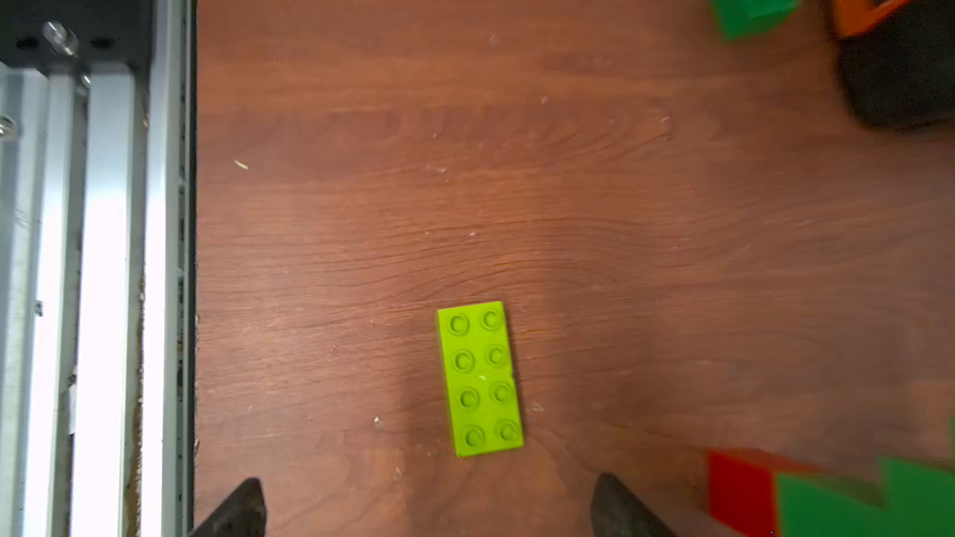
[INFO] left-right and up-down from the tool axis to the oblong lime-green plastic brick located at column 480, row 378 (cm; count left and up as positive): -2, -4
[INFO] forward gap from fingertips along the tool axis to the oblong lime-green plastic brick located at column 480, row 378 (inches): 4
